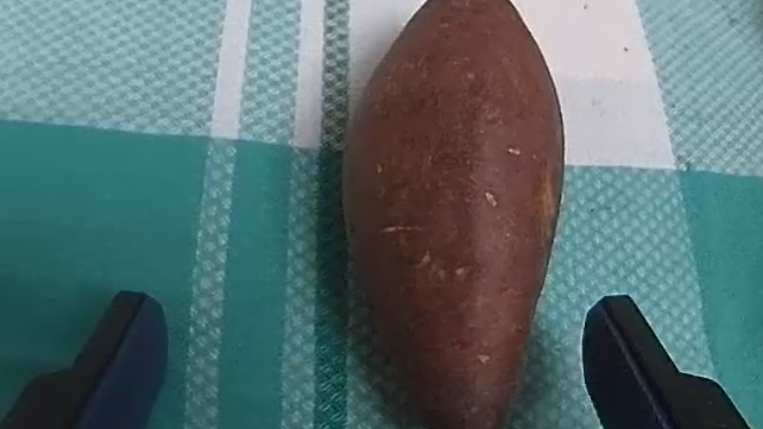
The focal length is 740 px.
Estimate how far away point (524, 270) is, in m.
0.113
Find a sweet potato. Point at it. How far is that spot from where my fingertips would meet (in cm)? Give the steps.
Where the fingertips would meet: at (368, 305), depth ≈ 13.1 cm
Sweet potato: at (454, 206), depth ≈ 11.3 cm
Ahead = object depth − fingertip depth = 11.3 − 13.1 = -1.8 cm
Right of the fingertips ≈ 1.3 cm
Down from the fingertips ≈ -2.1 cm
Total distance = √(ahead² + right² + down²) = √((-1.8)² + 1.3² + (-2.1)²) = 3.1 cm
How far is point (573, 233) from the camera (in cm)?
14.9
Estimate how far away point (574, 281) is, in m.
0.143
